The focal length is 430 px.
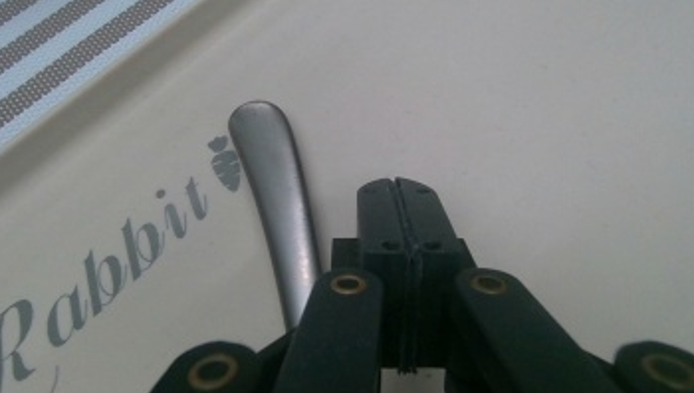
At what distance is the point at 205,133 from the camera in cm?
13.7

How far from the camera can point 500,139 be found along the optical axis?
128 mm

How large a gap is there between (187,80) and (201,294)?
0.242 feet

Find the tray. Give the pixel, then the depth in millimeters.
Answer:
(572, 102), 131 millimeters

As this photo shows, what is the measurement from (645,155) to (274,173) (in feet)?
0.354

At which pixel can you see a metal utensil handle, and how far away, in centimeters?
[270,185], 12.6 centimeters

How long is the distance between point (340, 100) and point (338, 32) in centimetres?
2.9

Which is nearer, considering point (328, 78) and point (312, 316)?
point (312, 316)

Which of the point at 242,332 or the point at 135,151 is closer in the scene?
the point at 242,332

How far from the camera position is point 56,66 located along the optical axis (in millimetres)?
156

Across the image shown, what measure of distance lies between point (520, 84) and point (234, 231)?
0.325 ft

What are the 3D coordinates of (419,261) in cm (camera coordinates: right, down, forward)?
(1.3, 1.1, 7.5)

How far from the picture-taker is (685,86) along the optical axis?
131mm

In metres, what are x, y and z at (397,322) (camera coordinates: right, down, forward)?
(0.009, 0.022, 0.076)

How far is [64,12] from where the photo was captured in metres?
0.167

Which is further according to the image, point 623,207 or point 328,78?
point 328,78

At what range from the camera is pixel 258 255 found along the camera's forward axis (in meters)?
0.120

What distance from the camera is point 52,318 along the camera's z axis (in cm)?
11.7

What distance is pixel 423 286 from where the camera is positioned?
75 millimetres
